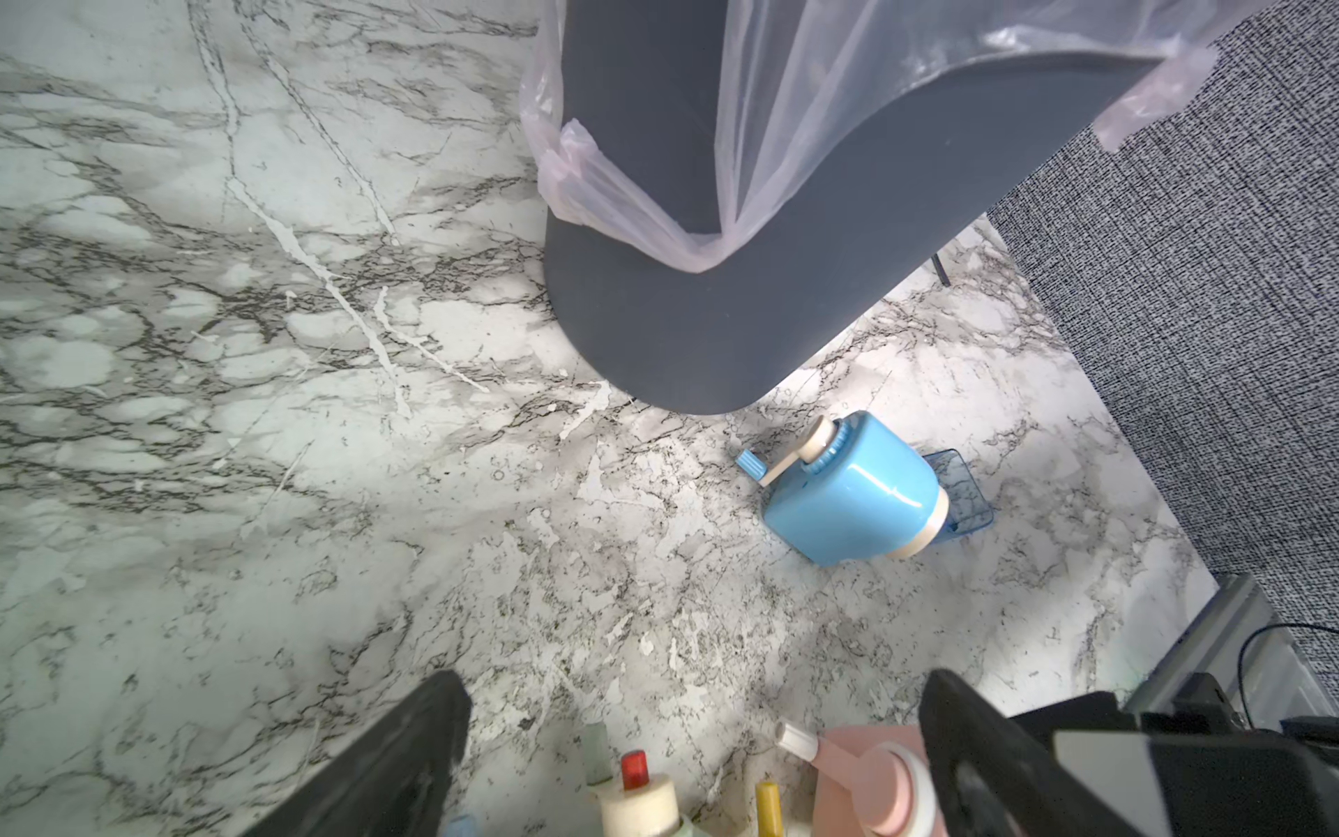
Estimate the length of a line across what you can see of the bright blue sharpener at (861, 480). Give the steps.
Real size ~ 7.4 cm
Edge pixels: (835, 420), (895, 557)
Size in the image = sqrt((895 - 835)**2 + (557 - 420)**2) = 150 px
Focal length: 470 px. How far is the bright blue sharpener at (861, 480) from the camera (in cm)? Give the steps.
Distance from the camera = focal length * real size / size in the image = 470 * 7.4 / 150 = 23.2 cm
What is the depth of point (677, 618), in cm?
24.5
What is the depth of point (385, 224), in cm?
26.3
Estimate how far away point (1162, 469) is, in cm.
55.9
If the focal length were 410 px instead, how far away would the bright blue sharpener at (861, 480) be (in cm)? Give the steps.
Distance from the camera = focal length * real size / size in the image = 410 * 7.4 / 150 = 20.2 cm
